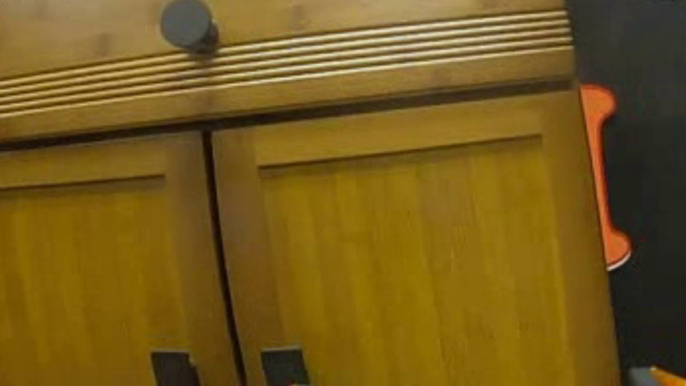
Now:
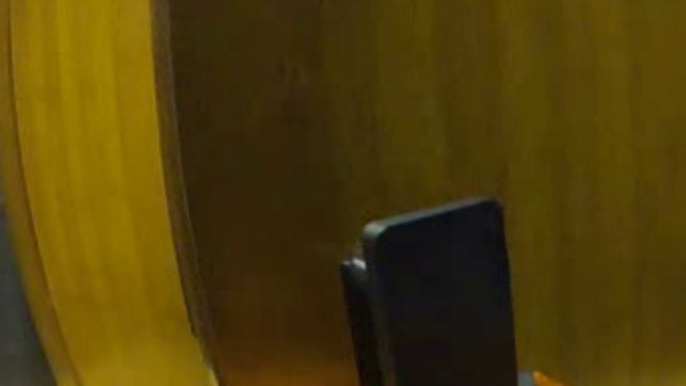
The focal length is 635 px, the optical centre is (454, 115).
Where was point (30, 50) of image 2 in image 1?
out of view
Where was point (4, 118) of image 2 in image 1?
out of view
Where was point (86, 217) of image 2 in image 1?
[40, 380]
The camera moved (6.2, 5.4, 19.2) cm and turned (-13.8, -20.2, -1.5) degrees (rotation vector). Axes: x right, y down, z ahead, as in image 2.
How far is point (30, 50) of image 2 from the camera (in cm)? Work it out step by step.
Match in image 1: out of view, so can't triangulate
Depth by eye ≈ 36.6 cm
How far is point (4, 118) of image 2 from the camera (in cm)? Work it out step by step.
Match in image 1: out of view, so can't triangulate
Depth by eye ≈ 37.3 cm
